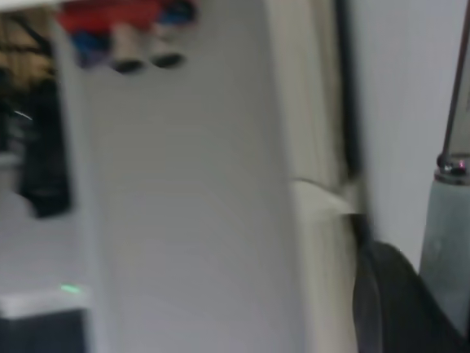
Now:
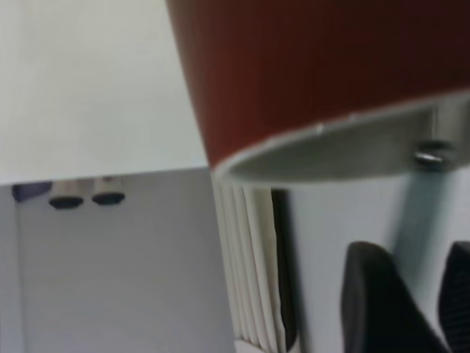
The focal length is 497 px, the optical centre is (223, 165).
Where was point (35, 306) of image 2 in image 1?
[108, 164]
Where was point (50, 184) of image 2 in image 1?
[111, 46]
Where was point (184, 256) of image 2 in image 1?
[244, 117]
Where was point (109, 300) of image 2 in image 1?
[175, 158]
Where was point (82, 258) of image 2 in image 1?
[147, 119]
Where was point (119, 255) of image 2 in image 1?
[181, 117]
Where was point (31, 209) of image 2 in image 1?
[96, 74]
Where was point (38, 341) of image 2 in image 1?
[113, 194]
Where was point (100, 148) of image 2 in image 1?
out of view
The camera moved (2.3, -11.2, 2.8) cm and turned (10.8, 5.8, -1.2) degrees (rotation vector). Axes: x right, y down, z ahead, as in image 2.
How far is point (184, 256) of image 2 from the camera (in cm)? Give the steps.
Same point in image 1: (244, 117)
Lens distortion: small
Without the rotation = (244, 117) rotated by (-10.8, -5.8, 1.2) degrees = (194, 211)
Disparity in y = 211 - 256 = -45 px
Pixels from centre = 211 - 165 = 46 px
Depth = (focal length · move down - pixels from centre · move ahead) / disparity = (497 · (-11.2) - 46 · 2.8) / (-45) = (-5566.4 - 128.8) / (-45) = -5695.2 / (-45) = 126.6 cm
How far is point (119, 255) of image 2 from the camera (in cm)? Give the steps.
Same point in image 1: (181, 117)
Lens distortion: small
Without the rotation = (181, 117) rotated by (-10.8, -5.8, 1.2) degrees = (130, 210)
Disparity in y = 210 - 255 = -45 px
Pixels from centre = 210 - 165 = 45 px
Depth = (focal length · move down - pixels from centre · move ahead) / disparity = (497 · (-11.2) - 45 · 2.8) / (-45) = (-5566.4 - 126) / (-45) = -5692.4 / (-45) = 126.5 cm
